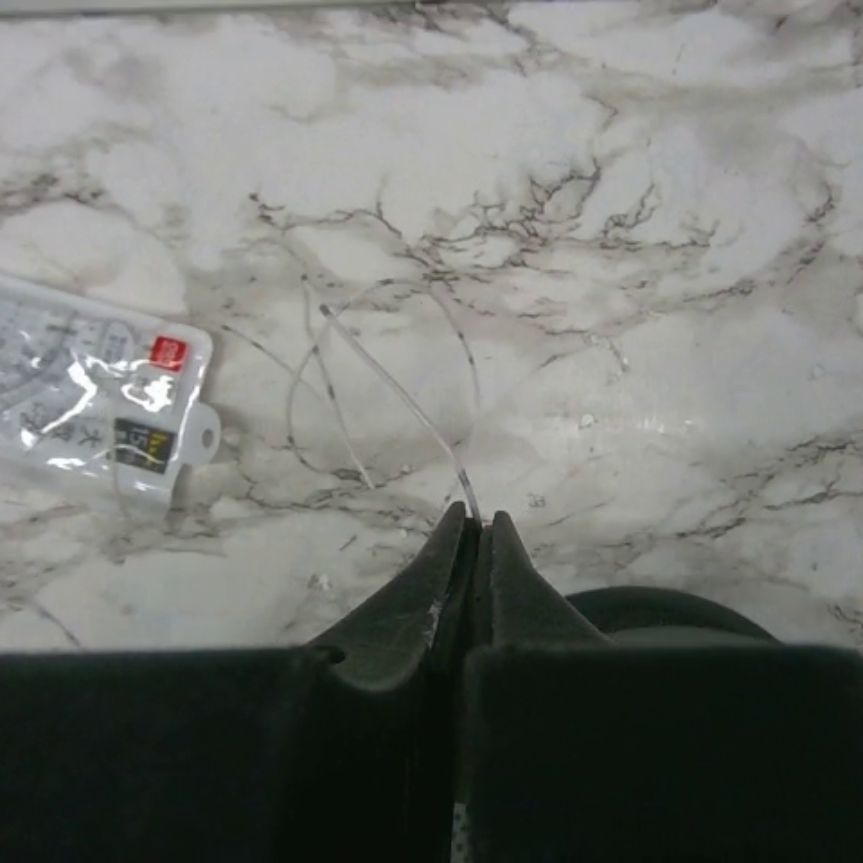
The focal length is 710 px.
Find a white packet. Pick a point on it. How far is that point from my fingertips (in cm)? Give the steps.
Where the fingertips would meet: pixel (486, 529), depth ≈ 14.9 cm
White packet: pixel (67, 394), depth ≈ 29.3 cm
Ahead = object depth − fingertip depth = 29.3 − 14.9 = 14.4 cm
Right of the fingertips ≈ -18.2 cm
Down from the fingertips ≈ -3.7 cm
Straight-line distance = √(ahead² + right² + down²) = √(14.4² + (-18.2)² + (-3.7)²) = 23.5 cm
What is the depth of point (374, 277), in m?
0.30
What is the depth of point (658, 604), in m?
0.30
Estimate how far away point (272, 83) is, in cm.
29.9
